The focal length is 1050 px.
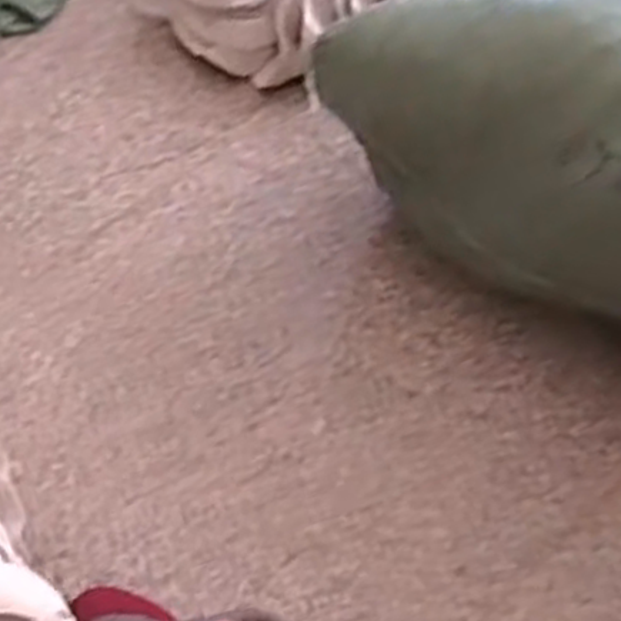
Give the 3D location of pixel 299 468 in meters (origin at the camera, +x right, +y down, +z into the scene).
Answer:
(-0.012, 0.157, 1.027)

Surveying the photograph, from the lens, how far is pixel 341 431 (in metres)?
1.05

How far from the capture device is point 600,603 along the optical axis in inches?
37.93

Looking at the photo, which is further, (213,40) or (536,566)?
(213,40)

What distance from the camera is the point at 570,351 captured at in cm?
114.7

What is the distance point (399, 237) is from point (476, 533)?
0.37 meters

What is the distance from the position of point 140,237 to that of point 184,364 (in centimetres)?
18.8

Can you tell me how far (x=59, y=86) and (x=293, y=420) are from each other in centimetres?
58.9

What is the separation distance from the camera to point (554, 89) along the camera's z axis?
959 mm

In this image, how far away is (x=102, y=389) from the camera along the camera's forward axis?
1065 millimetres

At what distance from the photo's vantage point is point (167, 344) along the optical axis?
3.681 ft

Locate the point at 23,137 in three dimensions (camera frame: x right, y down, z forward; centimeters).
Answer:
(-35.6, -21.4, 129.3)

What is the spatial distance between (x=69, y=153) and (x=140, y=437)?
0.41m

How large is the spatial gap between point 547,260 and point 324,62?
0.30 meters

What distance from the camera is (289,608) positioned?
3.064ft

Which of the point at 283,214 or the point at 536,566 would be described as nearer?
the point at 536,566

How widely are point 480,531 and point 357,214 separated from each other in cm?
41.5

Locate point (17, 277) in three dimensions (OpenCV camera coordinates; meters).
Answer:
(-0.330, -0.038, 1.163)

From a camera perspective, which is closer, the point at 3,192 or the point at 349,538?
the point at 349,538

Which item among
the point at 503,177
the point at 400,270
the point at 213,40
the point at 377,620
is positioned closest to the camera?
the point at 377,620

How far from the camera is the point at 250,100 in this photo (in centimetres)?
135.2

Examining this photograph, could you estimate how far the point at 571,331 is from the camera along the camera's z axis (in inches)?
45.06

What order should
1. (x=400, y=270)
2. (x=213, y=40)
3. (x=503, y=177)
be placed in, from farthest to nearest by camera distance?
(x=213, y=40), (x=400, y=270), (x=503, y=177)
